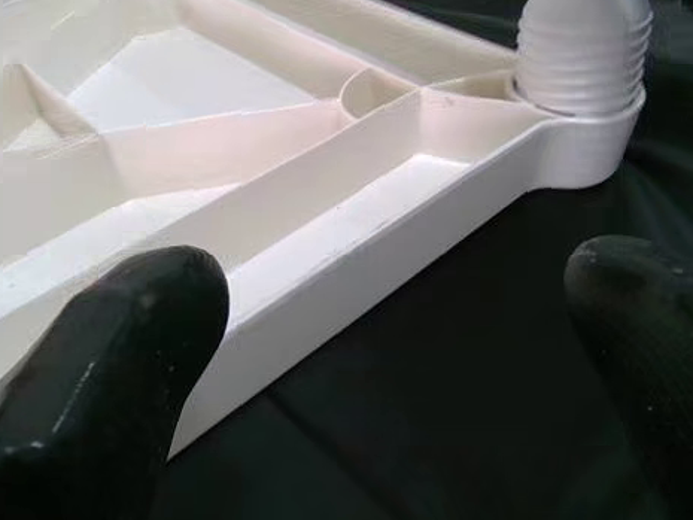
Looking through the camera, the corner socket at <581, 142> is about 8 in away.
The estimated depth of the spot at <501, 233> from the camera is 8 in.
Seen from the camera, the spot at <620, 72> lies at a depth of 8 in.
